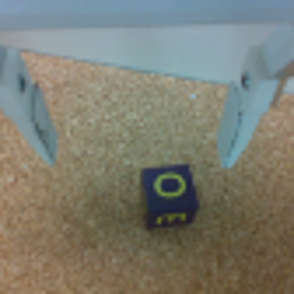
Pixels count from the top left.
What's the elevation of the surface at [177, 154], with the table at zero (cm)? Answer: Roughly 0.0cm
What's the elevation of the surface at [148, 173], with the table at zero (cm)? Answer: Roughly 3.4cm
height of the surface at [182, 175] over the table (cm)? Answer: Roughly 3.4cm
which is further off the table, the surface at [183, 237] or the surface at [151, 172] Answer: The surface at [151, 172]
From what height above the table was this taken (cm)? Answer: Roughly 26.8cm
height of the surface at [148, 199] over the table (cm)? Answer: Roughly 3.4cm
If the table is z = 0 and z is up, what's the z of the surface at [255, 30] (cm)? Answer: Roughly 1.8cm
